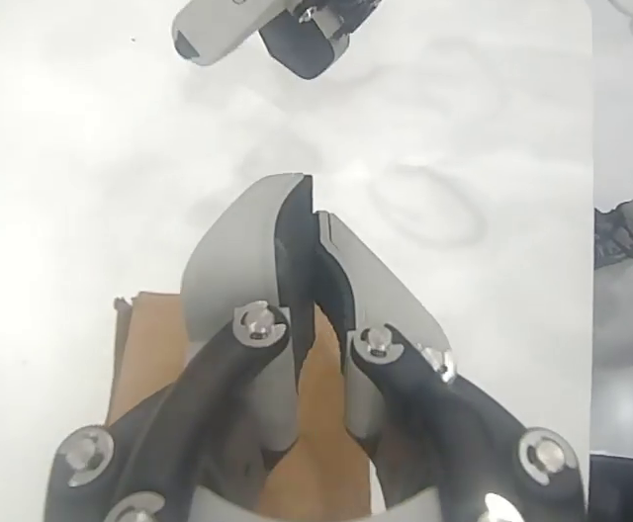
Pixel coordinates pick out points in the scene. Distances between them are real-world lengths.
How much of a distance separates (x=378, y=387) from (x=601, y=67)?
1648mm

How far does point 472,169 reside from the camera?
0.304m

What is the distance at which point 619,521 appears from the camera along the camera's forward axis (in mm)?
640

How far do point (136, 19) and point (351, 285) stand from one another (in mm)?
335

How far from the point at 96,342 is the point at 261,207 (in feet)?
0.548

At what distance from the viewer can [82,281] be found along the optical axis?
254mm

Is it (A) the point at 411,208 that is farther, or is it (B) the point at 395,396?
(A) the point at 411,208

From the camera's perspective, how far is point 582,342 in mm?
259

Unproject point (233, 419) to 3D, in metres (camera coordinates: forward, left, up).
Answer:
(0.084, 0.014, -0.027)

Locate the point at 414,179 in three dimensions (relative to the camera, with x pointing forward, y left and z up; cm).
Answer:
(29.7, -6.2, 5.2)

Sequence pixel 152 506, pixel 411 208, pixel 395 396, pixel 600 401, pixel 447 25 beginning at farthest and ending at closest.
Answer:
pixel 600 401
pixel 447 25
pixel 411 208
pixel 395 396
pixel 152 506

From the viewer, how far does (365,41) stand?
0.348 metres

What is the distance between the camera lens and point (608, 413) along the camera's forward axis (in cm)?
60.3

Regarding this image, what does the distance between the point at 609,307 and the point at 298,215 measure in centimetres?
113.0

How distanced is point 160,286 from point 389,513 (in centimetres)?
21.3

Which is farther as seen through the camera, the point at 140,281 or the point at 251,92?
the point at 251,92

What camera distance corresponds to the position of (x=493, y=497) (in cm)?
6.5

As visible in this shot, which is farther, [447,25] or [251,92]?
[447,25]

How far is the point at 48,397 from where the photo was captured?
0.228m

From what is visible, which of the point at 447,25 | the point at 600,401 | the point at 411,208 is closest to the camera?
the point at 411,208

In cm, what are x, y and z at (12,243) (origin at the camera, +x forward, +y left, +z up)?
(26.0, 17.0, 0.9)

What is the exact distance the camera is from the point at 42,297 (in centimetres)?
24.9

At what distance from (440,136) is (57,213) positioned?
0.800ft
